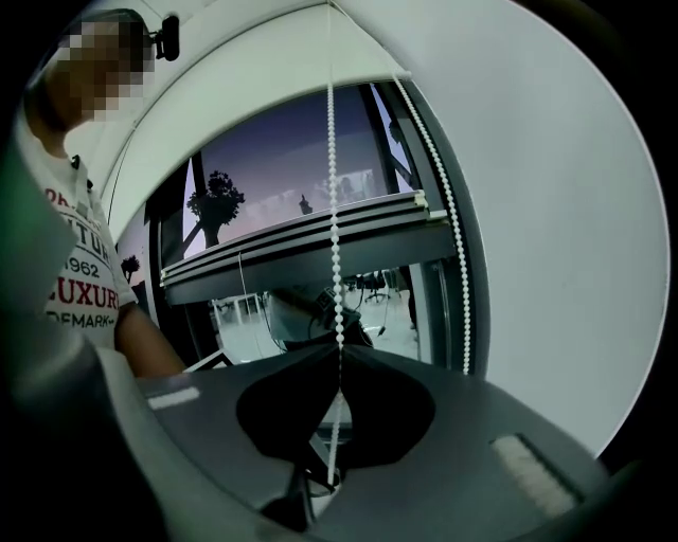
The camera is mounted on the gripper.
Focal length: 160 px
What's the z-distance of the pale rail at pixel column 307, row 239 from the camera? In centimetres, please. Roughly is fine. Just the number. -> 29
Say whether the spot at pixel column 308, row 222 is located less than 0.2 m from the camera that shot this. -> No
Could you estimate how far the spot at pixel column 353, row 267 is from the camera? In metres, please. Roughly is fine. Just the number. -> 0.29
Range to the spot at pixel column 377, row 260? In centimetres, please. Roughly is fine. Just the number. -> 29
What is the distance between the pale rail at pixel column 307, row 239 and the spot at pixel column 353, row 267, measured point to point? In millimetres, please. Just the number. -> 100
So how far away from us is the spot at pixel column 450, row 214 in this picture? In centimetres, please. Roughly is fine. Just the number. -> 25
